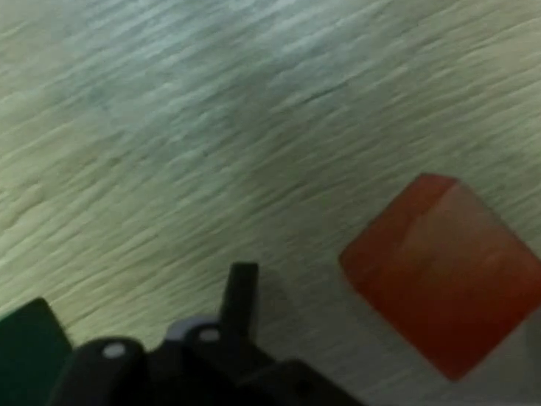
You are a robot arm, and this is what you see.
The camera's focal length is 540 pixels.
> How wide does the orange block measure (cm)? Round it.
about 5 centimeters
